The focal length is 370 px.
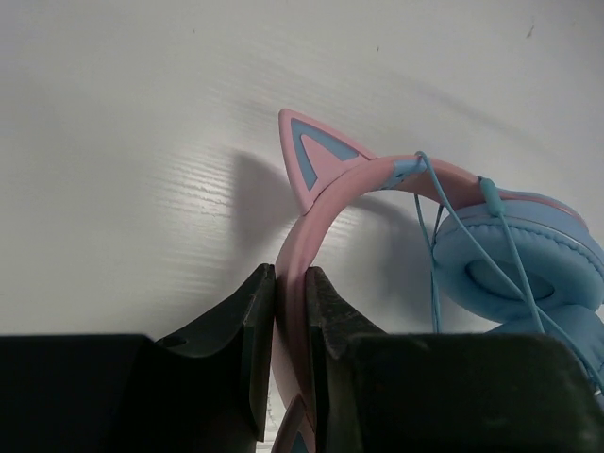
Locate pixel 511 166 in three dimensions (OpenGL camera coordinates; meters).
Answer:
(0.171, 0.054, -0.302)

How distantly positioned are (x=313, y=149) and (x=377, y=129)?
0.322ft

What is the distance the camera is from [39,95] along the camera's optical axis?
0.16m

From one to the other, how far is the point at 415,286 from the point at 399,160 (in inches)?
4.03

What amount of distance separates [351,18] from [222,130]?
0.13m

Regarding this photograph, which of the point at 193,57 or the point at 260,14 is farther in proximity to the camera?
the point at 260,14

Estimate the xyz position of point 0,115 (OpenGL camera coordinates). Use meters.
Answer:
(-0.127, 0.049, -0.153)

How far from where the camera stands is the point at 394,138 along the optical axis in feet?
0.81

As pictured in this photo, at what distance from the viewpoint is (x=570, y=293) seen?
0.17m

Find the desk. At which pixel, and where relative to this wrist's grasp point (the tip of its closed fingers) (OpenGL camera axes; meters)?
(133, 122), offset (-0.076, 0.069, -0.027)

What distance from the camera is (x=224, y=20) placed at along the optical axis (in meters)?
0.20

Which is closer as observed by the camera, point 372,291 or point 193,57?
point 193,57

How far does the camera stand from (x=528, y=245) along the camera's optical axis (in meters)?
0.17

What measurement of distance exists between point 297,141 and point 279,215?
5.5 centimetres

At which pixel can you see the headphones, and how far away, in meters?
(327,203), 0.147 meters

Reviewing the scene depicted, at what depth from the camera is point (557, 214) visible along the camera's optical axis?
17.4cm

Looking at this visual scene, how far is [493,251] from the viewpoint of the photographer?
0.590ft

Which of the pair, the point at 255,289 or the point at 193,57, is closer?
the point at 255,289

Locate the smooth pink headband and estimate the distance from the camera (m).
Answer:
(311, 226), 0.141 m

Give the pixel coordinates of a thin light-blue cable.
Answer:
(433, 287)

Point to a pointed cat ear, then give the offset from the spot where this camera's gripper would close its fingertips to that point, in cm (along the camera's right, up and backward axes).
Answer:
(306, 151), offset (0.7, 5.1, -1.0)

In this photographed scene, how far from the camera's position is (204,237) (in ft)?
0.60
